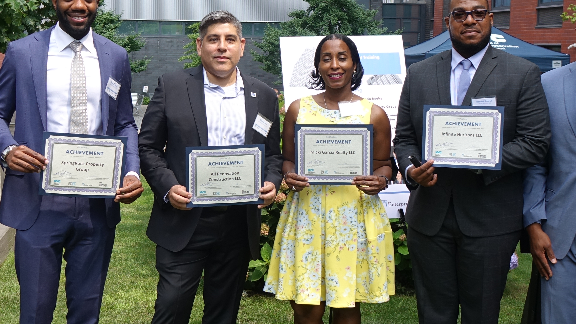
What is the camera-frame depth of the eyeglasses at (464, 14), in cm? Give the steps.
Opposite edges: (449, 14), (489, 13)
Physical span parallel to the image plane ≈ 15.3 cm
Span in pixels = sqrt((489 - 449)^2 + (14 - 13)^2) = 40 px
Focal length ≈ 810 px
Depth = focal length * physical span / span in pixels = 810 * 15.3 / 40 = 309.8 cm
